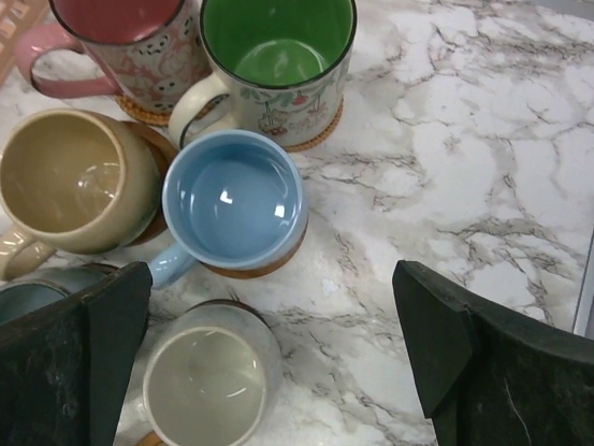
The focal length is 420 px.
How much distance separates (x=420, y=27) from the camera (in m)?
0.394

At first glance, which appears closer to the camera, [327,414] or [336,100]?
[336,100]

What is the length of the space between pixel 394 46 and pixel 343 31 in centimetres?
12.6

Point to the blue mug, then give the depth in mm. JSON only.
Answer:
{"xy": [233, 202], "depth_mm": 356}

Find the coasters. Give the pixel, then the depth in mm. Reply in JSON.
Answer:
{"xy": [323, 129], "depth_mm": 364}

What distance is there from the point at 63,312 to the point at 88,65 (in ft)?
1.153

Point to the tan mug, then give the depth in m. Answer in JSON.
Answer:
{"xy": [74, 177], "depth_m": 0.336}

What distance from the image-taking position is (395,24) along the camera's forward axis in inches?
15.47

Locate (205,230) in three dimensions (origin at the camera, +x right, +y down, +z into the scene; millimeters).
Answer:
(-74, 6, 342)

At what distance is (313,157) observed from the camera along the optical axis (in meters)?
0.375

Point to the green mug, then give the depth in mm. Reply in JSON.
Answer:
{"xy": [278, 38], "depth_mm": 362}

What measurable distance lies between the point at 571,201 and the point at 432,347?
34.4 centimetres

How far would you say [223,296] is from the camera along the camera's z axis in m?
0.359

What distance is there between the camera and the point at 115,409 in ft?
0.387

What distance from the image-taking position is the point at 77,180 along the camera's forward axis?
0.340 metres

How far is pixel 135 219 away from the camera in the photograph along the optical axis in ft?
0.968

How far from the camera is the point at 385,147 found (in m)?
0.379

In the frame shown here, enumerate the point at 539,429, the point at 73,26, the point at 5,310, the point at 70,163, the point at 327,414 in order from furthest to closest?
the point at 327,414 > the point at 70,163 > the point at 5,310 > the point at 73,26 > the point at 539,429

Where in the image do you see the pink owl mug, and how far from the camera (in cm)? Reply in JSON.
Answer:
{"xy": [122, 22], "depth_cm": 29.3}

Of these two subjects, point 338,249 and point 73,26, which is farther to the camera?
point 338,249

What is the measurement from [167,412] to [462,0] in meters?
0.433

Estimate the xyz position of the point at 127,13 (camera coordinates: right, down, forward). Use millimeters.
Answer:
(-120, -148, 292)
